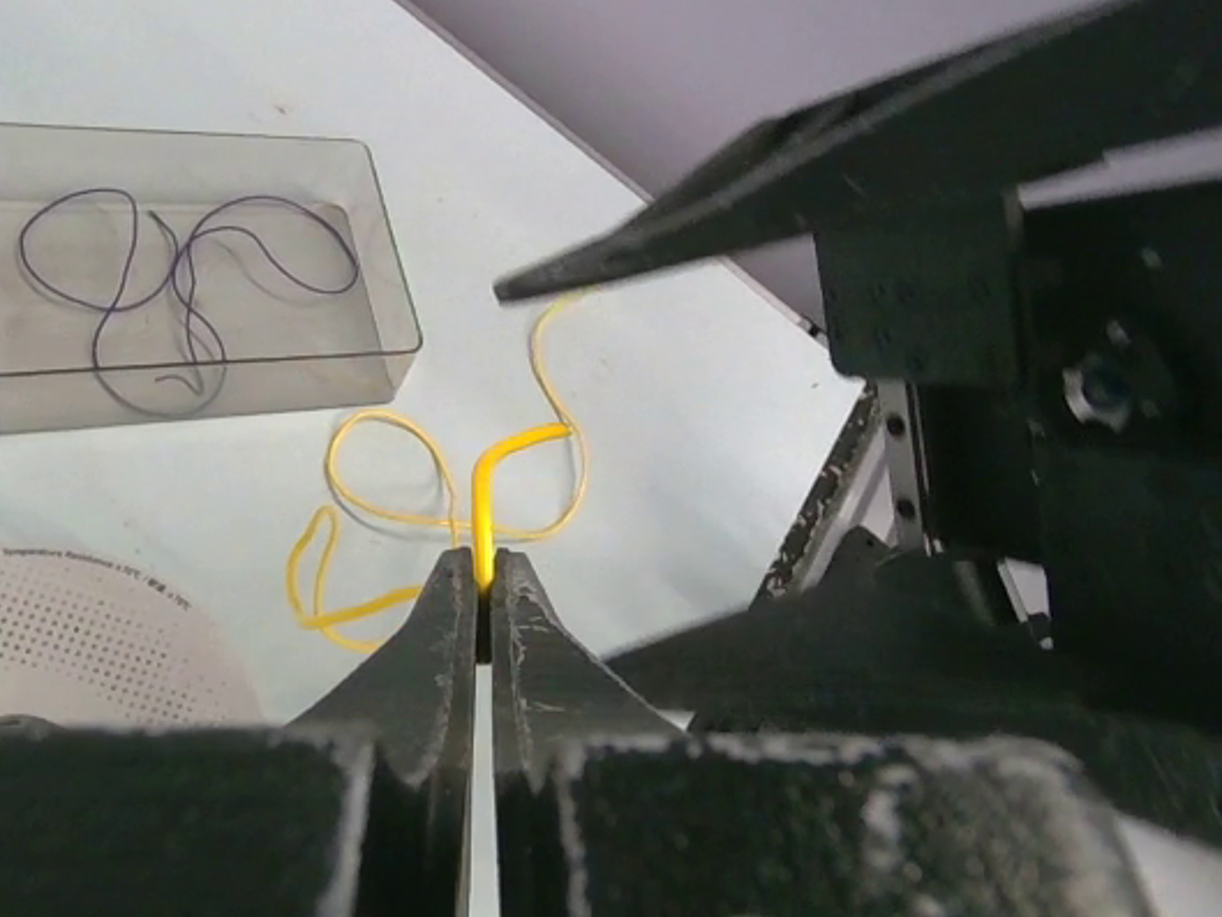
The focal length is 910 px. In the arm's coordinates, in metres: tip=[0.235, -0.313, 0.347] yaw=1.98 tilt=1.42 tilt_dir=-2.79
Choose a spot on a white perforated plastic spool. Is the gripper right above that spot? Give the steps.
White perforated plastic spool: pixel (70, 638)
Where the gripper would land: (255, 844)
Gap right in the image ≈ -0.092 m
Gap up in the image ≈ 0.068 m
Image right, in the arm's axes = (cos(yaw), sin(yaw)) = (cos(1.98), sin(1.98)) = (-0.398, 0.917)
Image up, in the arm's axes = (-sin(yaw), cos(yaw)) = (-0.917, -0.398)
Move = gap right × image right + gap up × image up = -0.092 × (-0.398, 0.917) + 0.068 × (-0.917, -0.398) = (-0.026, -0.111) m
Goal = tip + move = (0.235, -0.313) + (-0.026, -0.111) = (0.209, -0.424) m
Length of the move = √((-0.026)² + (-0.111)²) = 0.114 m
Lined up (within 0.02 m)? 0.114 ≥ 0.02, so no
